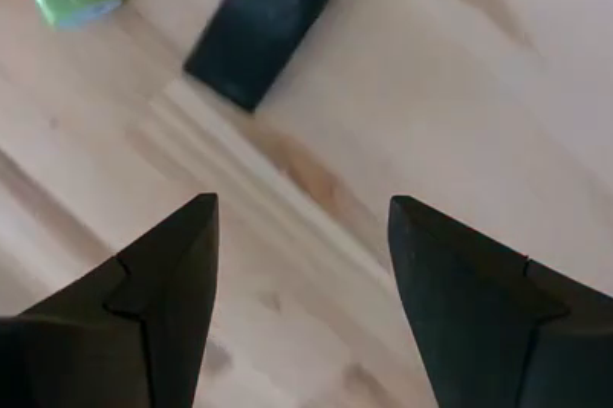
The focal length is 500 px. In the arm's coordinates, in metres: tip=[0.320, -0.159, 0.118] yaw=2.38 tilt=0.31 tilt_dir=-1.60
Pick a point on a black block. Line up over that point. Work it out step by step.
Black block: at (259, 22)
Spot straight below the gripper: (336, 156)
Offset right in the picture ≈ -0.027 m
Offset up in the picture ≈ 0.054 m
Picture right, in the arm's axes = (cos(yaw), sin(yaw)) = (cos(2.38), sin(2.38)) = (-0.724, 0.690)
Picture up, in the arm's axes = (-sin(yaw), cos(yaw)) = (-0.690, -0.724)
Move = offset right · picture right + offset up · picture up = -0.027 · (-0.724, 0.690) + 0.054 · (-0.690, -0.724) = (-0.018, -0.058) m
Target = tip + move = (0.320, -0.159) + (-0.018, -0.058) = (0.302, -0.217) m
Distance to move = √((-0.018)² + (-0.058)²) = 0.061 m
Already lined up (within 0.02 m)? 0.061 ≥ 0.02, so no
